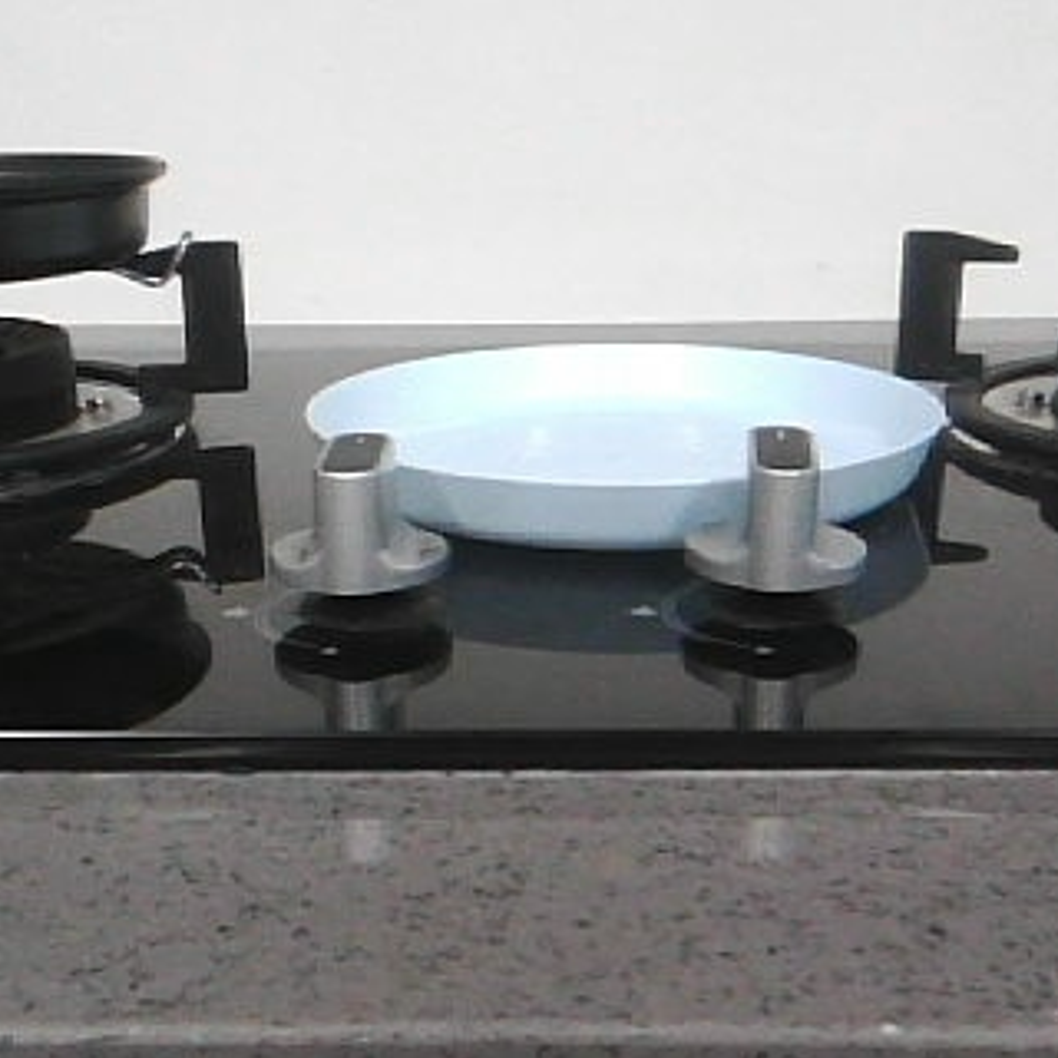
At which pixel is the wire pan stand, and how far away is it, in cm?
(166, 269), 53.3 cm
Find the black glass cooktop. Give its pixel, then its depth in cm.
(993, 623), 83.5 cm
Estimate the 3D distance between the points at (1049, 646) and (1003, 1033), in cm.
64.5
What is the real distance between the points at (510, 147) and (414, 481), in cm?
41.0
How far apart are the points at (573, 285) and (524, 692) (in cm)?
21.0
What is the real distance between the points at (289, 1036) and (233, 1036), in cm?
0.8
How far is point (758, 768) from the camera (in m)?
0.31
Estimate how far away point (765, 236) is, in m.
0.77
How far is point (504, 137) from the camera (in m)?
0.76
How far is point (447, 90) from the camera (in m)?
0.75
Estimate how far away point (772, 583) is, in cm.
34.9
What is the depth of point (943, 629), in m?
0.84
